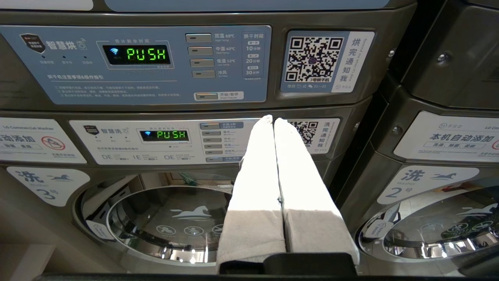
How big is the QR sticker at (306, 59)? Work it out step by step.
Physical span ≈ 6.1 cm
Edge pixels: (287, 59), (337, 60)
Span in the image = √((337 - 287)² + (60 - 59)²) = 50 px
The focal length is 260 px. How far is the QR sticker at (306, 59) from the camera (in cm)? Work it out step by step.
Distance = focal length × physical span / span in the image = 260 × 6.1 / 50 = 31.7 cm
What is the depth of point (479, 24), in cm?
29.4
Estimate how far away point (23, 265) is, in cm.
73.9
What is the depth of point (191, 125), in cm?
37.0
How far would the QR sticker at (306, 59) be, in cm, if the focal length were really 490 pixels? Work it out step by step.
Distance = focal length × physical span / span in the image = 490 × 6.1 / 50 = 59.8 cm
